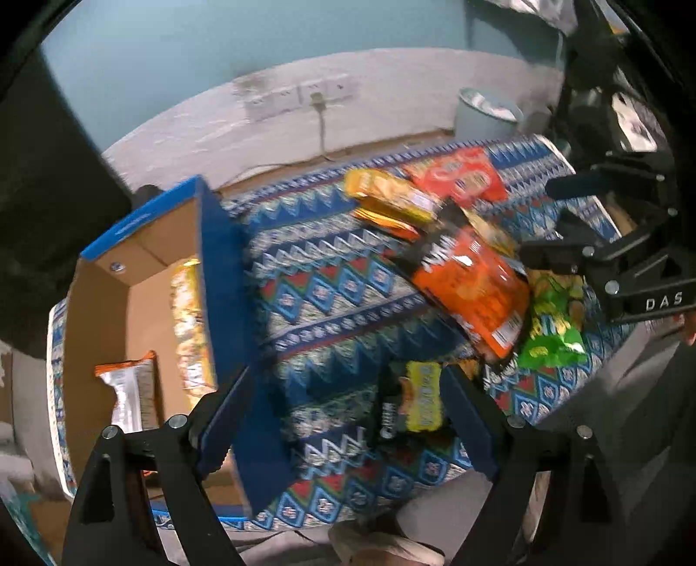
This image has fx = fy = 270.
Next, the distance between the red bag at pixel (457, 174) and the orange-and-silver bag at pixel (131, 392). Measure in millimetres. A string stretched from the red bag at pixel (457, 174) to the orange-and-silver bag at pixel (131, 392) would measure 472 millimeters.
Looking at this photo, what's the depth of the small black-and-yellow pack at pixel (413, 401) (millimetres)? Relative to the camera, the small black-and-yellow pack at pixel (413, 401) sits at a depth of 206 millimeters.
Can you tell me whether the surface at (500, 201) or the green bag at pixel (553, 327) is closer to the camera? From the camera's viewpoint, the closer of the surface at (500, 201) and the green bag at pixel (553, 327) is the green bag at pixel (553, 327).
Please report the distance between the lens and the patterned cloth at pixel (331, 305). Measure in millimetres. The patterned cloth at pixel (331, 305) is at a depth of 274 millimeters.
How far off is the blue cardboard box at pixel (220, 279) from whoever took this picture (millimetres)? The blue cardboard box at pixel (220, 279) has a depth from the camera of 208 millimeters.
Estimate depth: the orange-and-silver bag at pixel (131, 392). Measure in millimetres. The orange-and-silver bag at pixel (131, 392) is at a depth of 201 millimeters.
How far back from the lens is the orange bag at pixel (474, 288) (millimetres)? The orange bag at pixel (474, 288) is at a depth of 219 millimeters.
